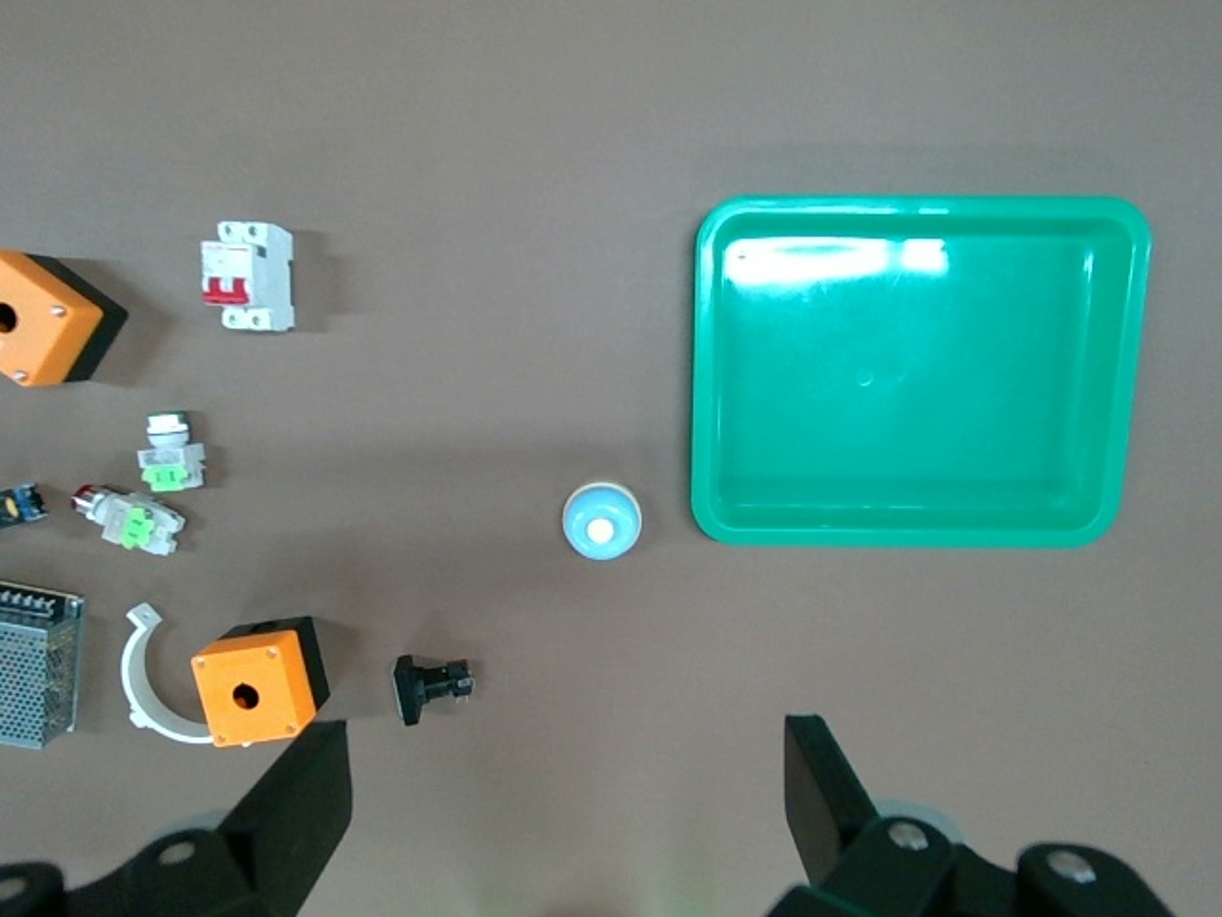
**Question:** With columns numbered from the left edge, is the column shift that would bring the green tray located at (913, 373) to the centre positive or negative?
**Answer:** Negative.

**Question:** To get the white curved bracket located at (149, 715) more centred, should the arm rotate the camera a bit right?
**Answer:** No.

**Question:** If you ran np.fliplr on the photo, which side would the white curved bracket located at (149, 715) appear on, left or right?
**Answer:** Right.

